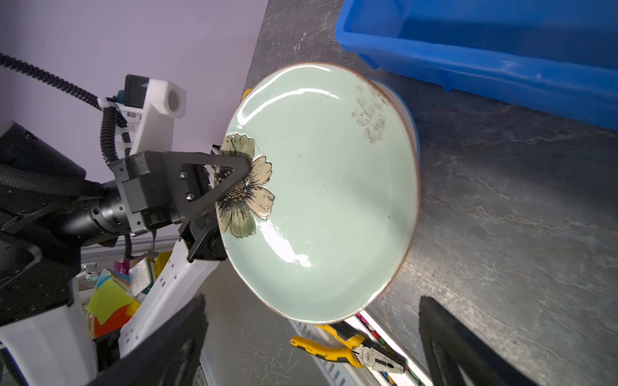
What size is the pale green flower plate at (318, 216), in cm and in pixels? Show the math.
Actual size ≈ 18.3 cm
Edge pixels: (308, 322), (329, 64)
Size in pixels = sqrt((329 - 308)^2 + (322 - 64)^2) = 259 px
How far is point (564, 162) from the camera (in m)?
0.183
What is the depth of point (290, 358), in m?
0.377
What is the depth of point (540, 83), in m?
0.128
